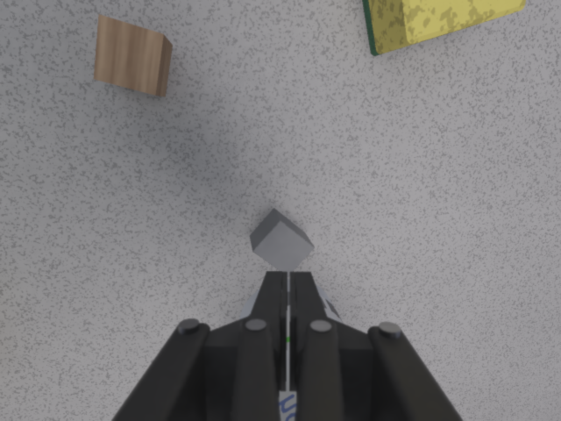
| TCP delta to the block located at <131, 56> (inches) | 2.6 to the left, 3.7 up and 1.2 forward |
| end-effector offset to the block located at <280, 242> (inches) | 0.2 to the left, 0.2 up and 2.4 forward |
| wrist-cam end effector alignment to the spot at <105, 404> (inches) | 5.0 to the left and 4.6 down |
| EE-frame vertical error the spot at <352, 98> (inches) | 3.4 up |
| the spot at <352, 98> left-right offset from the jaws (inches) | 1.4 to the right |
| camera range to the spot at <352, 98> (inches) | 7.0 |
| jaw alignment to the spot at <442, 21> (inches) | 2.6 to the right and 4.4 up |
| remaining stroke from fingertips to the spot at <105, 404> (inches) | 3.2 |
